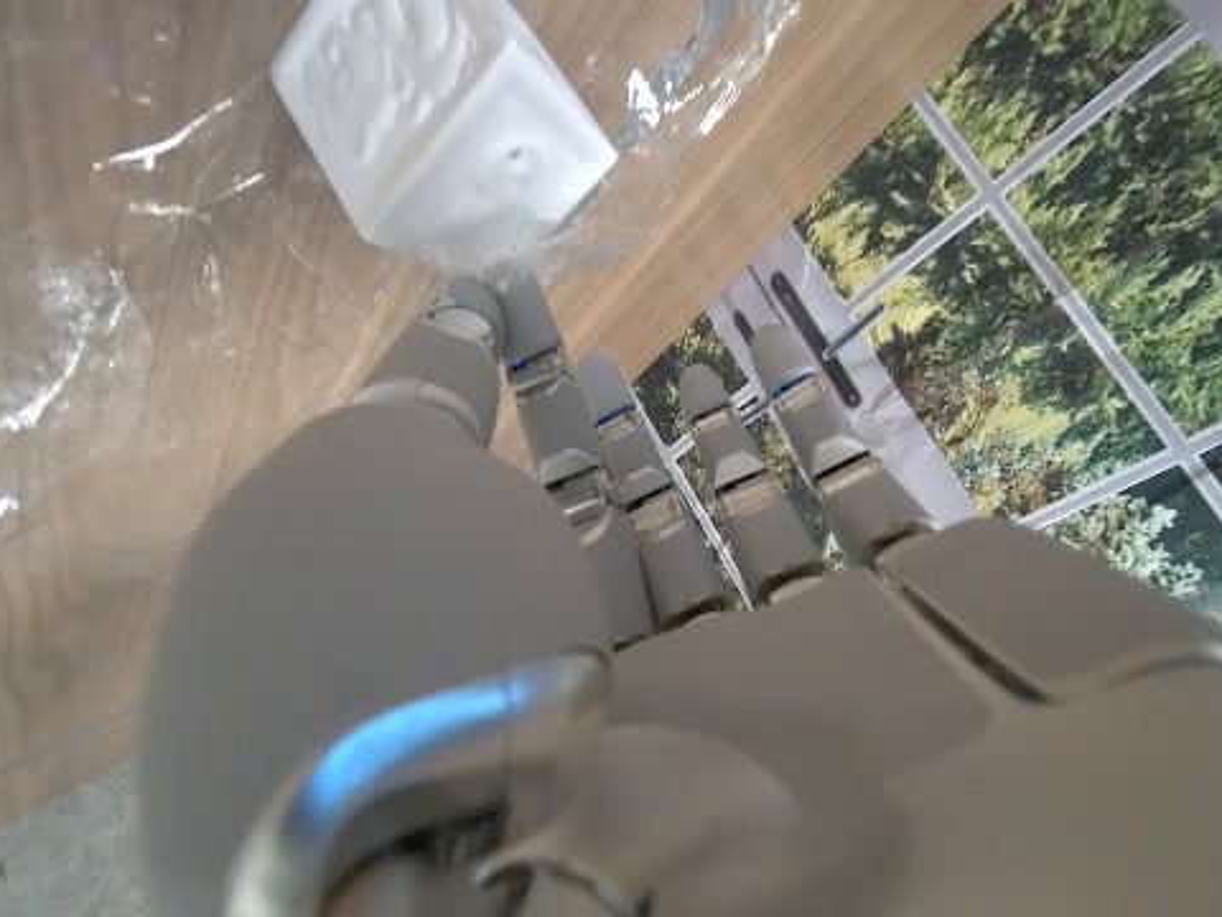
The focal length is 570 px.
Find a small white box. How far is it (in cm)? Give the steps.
Position in the image: (449, 128)
Endpoints: (328, 177), (541, 47)
Size in the image = √((541 − 328)² + (177 − 47)²) = 250 px
Physical size ≈ 5.3 cm
Distance from the camera = focal length × physical size / size in the image = 570 × 5.3 / 250 = 12.1 cm
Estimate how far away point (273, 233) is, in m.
0.18
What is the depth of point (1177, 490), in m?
0.37
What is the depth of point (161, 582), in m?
0.34
